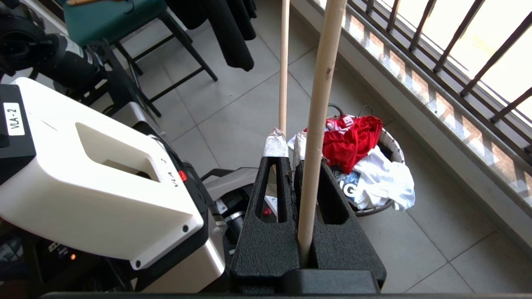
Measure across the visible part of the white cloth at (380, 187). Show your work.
Actual span ~ 20.0 cm
Endpoints: (360, 209), (403, 164)
Span in the image = sqrt((403 - 360)**2 + (209 - 164)**2) = 62 px
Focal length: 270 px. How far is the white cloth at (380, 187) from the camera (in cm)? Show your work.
Distance = focal length * actual span / span in the image = 270 * 20.0 / 62 = 87.1 cm
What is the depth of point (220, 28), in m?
0.780
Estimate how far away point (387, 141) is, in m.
0.938
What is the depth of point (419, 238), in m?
1.088
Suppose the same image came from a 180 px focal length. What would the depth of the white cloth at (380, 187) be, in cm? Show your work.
Distance = focal length * actual span / span in the image = 180 * 20.0 / 62 = 58.1 cm
